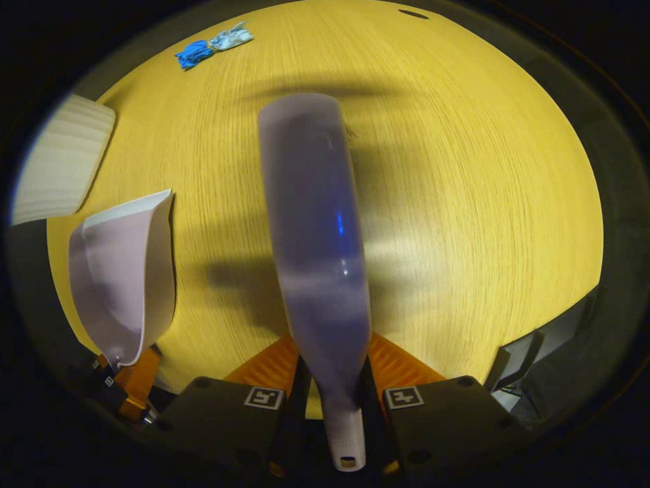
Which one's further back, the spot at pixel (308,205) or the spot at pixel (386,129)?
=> spot at pixel (386,129)
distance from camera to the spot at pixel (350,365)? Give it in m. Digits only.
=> 0.090
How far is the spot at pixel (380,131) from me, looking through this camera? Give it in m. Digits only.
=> 0.111
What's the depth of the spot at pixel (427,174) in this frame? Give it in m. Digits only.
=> 0.113
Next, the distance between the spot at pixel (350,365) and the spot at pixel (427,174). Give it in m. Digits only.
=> 0.126
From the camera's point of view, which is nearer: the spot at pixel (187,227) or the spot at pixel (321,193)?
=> spot at pixel (321,193)
